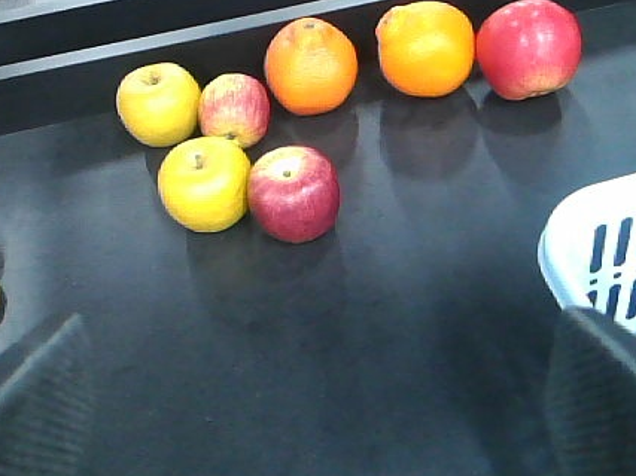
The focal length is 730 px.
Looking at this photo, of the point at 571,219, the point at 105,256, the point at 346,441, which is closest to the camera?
the point at 571,219

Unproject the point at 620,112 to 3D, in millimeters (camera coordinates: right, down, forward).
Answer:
(279, -116, 674)

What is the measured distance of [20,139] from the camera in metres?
0.763

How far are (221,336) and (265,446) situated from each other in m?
0.097

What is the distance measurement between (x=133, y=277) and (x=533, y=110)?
397 millimetres

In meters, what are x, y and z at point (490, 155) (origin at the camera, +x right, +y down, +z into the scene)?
(0.156, -0.075, 0.662)

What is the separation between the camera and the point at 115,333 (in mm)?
592

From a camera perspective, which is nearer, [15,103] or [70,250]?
[70,250]

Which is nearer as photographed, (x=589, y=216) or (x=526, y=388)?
(x=589, y=216)

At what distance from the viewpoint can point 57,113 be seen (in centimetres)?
76.6

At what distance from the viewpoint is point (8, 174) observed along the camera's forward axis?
0.730 metres

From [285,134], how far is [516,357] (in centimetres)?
31.3

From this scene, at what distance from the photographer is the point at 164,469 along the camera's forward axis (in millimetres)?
516

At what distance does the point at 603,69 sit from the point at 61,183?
1.771ft

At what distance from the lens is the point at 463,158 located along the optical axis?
2.176 feet

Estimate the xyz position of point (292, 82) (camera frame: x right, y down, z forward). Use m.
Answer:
(-0.024, -0.146, 0.680)

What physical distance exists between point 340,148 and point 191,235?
0.163 meters

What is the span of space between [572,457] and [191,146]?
1.771 feet

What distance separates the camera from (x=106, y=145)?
741 mm

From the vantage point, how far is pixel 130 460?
52.4 centimetres

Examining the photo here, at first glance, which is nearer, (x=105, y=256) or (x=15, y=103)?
(x=105, y=256)

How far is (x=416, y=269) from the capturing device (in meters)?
0.593

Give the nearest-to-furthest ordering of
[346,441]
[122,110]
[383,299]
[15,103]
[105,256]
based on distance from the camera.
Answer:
[346,441] → [383,299] → [105,256] → [122,110] → [15,103]
